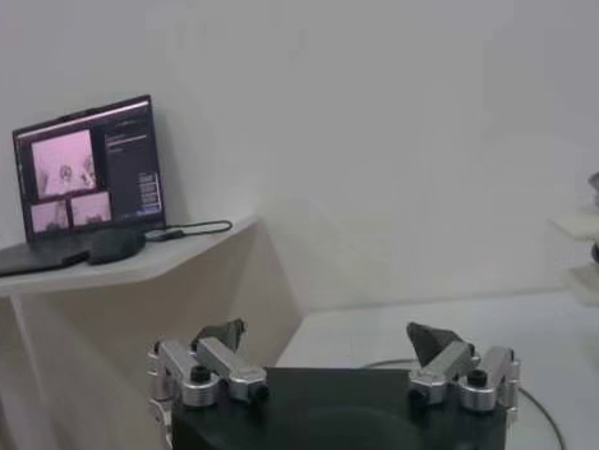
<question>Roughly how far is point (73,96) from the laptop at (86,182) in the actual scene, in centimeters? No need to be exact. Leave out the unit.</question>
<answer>19</answer>
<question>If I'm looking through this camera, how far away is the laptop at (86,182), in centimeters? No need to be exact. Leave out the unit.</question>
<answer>87</answer>
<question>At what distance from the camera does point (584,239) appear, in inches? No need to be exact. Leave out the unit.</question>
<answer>14</answer>
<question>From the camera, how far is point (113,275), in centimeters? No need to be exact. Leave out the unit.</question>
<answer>51</answer>
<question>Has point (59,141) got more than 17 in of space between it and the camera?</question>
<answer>Yes.</answer>
